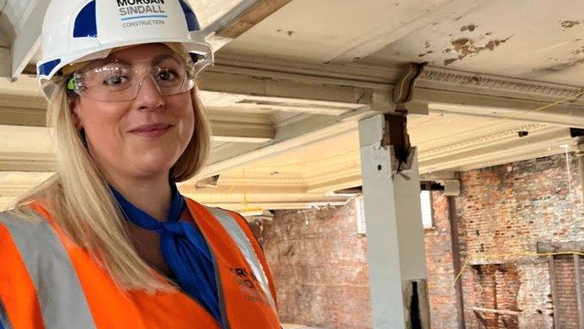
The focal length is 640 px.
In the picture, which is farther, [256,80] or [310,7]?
[256,80]

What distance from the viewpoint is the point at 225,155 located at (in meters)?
6.09

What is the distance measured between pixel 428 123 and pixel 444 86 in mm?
1759

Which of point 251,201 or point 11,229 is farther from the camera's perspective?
point 251,201

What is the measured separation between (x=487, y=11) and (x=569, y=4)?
403 millimetres

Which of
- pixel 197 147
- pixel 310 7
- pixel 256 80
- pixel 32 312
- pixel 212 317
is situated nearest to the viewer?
pixel 32 312

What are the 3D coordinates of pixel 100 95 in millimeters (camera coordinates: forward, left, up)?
(1109, 338, 121)

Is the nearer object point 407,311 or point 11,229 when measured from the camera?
point 11,229

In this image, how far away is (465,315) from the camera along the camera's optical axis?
9528 mm

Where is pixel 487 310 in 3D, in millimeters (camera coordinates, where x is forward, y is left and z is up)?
(9208, -2712, -2017)

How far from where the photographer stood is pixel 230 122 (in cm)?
524

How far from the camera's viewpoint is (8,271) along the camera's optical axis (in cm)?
93

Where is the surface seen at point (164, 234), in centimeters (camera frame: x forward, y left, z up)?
(119, 24, -13)

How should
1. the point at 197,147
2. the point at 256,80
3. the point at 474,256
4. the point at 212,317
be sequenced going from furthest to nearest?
1. the point at 474,256
2. the point at 256,80
3. the point at 197,147
4. the point at 212,317

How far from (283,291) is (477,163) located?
20.4 ft

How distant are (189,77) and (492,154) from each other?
21.2 ft

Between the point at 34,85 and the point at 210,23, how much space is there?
1096 mm

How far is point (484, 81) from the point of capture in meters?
4.64

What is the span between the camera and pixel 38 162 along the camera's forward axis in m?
6.22

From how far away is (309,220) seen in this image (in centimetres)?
1272

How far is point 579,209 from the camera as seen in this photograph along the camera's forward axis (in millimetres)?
8175

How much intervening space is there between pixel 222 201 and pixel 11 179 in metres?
3.42

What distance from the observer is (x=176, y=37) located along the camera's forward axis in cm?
120
